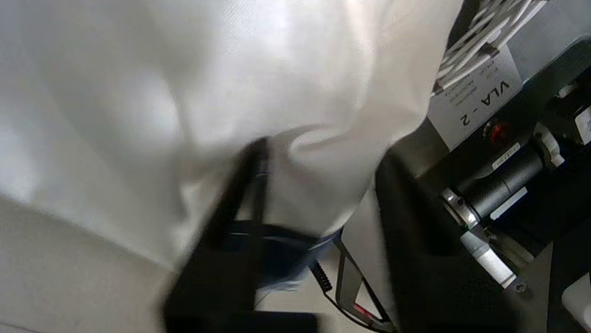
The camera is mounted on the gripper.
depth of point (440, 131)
0.368 m
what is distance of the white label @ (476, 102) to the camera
0.360 m
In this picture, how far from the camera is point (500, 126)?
0.389 m
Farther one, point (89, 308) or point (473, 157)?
point (89, 308)
